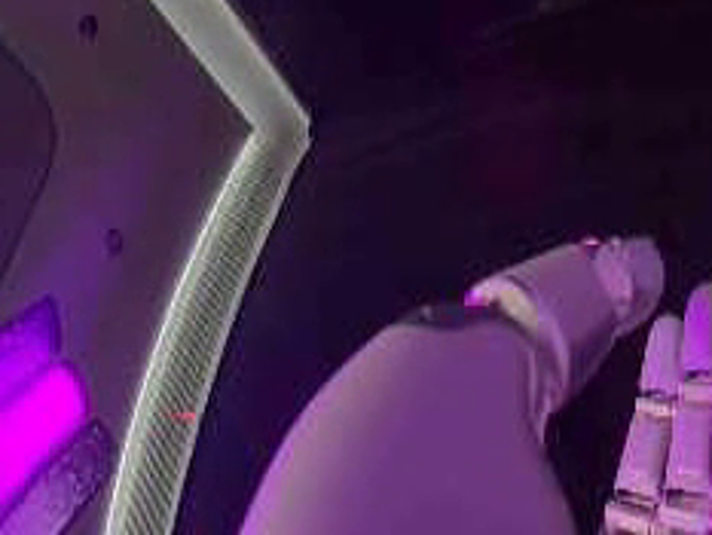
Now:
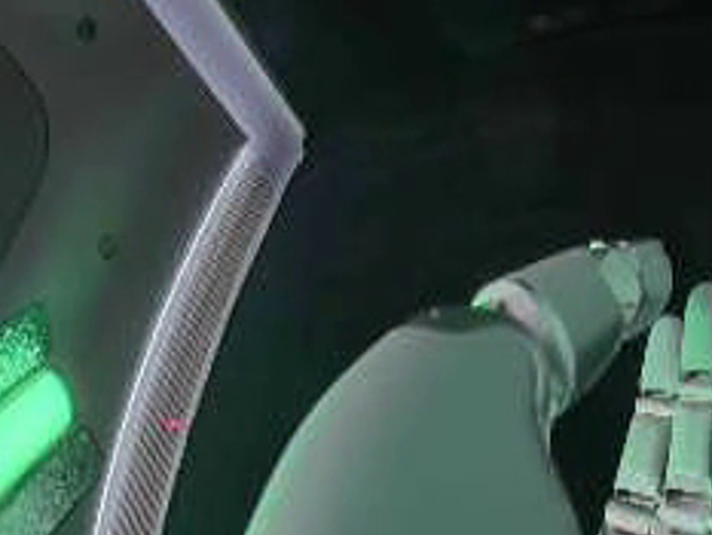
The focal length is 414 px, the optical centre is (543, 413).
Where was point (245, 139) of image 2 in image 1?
[250, 129]
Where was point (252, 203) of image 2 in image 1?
[257, 194]
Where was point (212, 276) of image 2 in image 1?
[219, 268]
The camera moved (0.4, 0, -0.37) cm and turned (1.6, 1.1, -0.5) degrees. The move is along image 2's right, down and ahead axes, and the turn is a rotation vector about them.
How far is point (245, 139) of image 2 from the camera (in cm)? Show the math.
Match in image 1: (250, 129)
Lens distortion: too large to triangulate
Depth ~ 136.3 cm
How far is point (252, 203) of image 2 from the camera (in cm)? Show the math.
Match in image 1: (257, 194)
Lens distortion: too large to triangulate
Depth ~ 141.2 cm
